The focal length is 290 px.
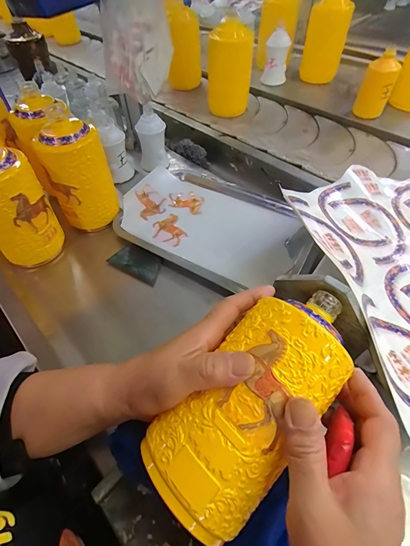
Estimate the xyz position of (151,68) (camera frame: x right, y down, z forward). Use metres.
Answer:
(-0.092, -0.352, 0.460)

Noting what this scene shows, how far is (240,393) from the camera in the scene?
8.29 inches

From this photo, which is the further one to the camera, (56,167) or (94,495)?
(56,167)

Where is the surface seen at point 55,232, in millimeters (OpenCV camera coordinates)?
(-225, -62, 423)

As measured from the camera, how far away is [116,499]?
0.27 meters

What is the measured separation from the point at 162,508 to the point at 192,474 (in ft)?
0.35

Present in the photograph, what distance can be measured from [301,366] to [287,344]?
16 millimetres

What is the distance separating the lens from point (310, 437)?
0.633 ft

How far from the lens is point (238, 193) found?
520mm

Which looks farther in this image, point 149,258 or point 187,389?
point 149,258

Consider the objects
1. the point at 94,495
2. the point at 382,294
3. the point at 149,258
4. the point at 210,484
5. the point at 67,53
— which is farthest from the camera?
the point at 67,53

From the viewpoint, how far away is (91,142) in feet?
1.19

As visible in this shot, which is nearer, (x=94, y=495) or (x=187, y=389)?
(x=187, y=389)

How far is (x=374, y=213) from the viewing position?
0.42 m

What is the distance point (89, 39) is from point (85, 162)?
2.912 feet

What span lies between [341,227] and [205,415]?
30.4 centimetres

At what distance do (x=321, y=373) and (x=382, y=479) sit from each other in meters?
0.06

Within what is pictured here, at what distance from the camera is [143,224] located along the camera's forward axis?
0.48m

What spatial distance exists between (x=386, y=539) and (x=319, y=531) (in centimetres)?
3.3

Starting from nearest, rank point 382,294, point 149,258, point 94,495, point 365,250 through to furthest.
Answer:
point 94,495 → point 382,294 → point 365,250 → point 149,258

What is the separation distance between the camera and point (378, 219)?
414 millimetres

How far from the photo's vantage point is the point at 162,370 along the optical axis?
221 millimetres

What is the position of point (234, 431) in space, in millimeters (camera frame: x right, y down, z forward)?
(18, 100, 202)
